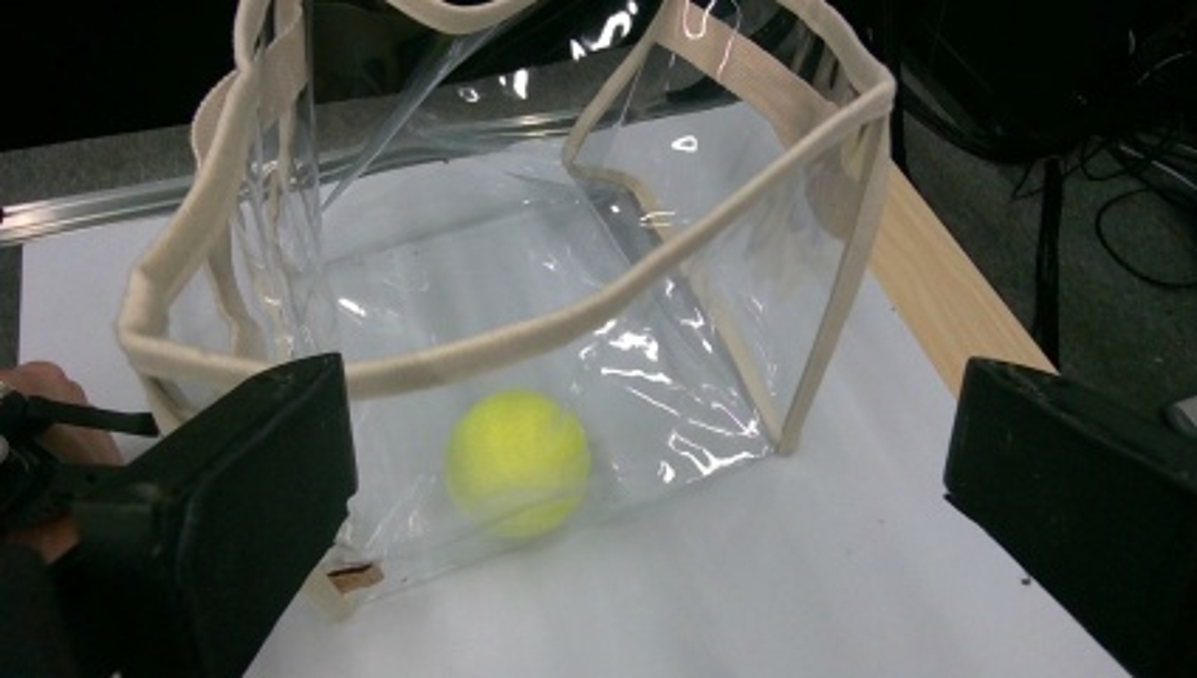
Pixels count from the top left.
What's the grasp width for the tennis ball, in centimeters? Around 6.4 cm
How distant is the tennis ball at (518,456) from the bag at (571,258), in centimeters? Around 16.7 cm
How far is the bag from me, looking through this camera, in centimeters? Around 39.5 cm
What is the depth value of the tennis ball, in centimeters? Around 26.4 cm
